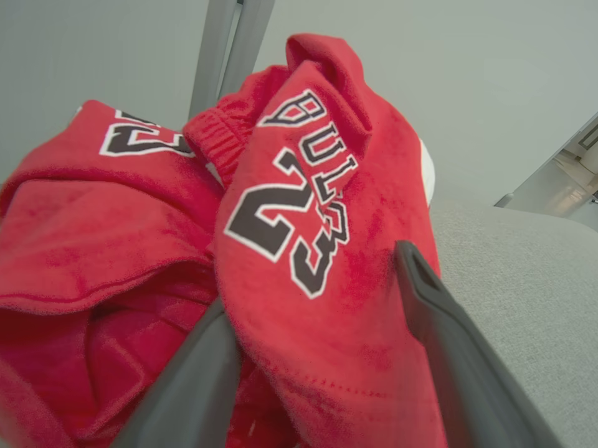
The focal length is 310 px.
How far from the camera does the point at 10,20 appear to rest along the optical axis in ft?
1.170

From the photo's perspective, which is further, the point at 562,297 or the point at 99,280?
the point at 562,297

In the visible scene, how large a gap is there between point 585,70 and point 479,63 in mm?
339

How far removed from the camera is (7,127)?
17.37 inches

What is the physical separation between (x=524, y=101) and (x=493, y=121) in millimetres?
80

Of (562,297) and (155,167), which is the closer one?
(155,167)

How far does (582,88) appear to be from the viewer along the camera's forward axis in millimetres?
691

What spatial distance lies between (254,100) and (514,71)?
2.366 ft

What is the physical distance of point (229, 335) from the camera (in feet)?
0.249

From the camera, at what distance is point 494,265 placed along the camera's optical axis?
31.9 cm

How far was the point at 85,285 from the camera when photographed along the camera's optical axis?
82 mm

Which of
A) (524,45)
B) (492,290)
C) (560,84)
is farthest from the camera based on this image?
(560,84)

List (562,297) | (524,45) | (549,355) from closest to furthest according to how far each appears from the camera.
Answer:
(549,355) → (562,297) → (524,45)

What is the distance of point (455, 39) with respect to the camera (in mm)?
516

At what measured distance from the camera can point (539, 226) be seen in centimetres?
47.0

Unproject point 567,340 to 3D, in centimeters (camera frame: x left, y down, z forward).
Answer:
(-26.1, 11.3, 27.0)

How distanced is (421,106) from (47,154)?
63.8 cm

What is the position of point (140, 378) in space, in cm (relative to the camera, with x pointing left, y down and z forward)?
(4.5, 4.4, 9.0)

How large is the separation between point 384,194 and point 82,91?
48.5cm

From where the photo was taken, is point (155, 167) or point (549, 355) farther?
point (549, 355)

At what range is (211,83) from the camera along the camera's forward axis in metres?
0.477

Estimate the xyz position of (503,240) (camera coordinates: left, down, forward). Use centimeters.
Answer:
(-26.6, 2.2, 37.4)

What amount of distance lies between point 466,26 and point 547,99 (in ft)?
1.216
